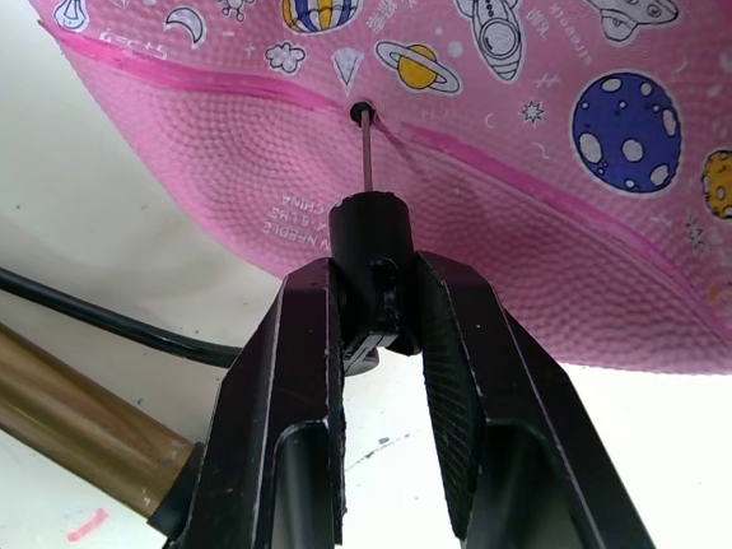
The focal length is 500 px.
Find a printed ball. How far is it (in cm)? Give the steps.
Pixel: (625, 116)
Opposite edges: (627, 73), (627, 191)
Size in the image = 191 - 73 = 118 px
True size ≈ 2.1 cm
Depth = focal length * true size / size in the image = 500 * 2.1 / 118 = 8.9 cm
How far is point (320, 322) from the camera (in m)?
0.075
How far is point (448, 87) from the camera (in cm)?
10.7
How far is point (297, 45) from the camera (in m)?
0.116
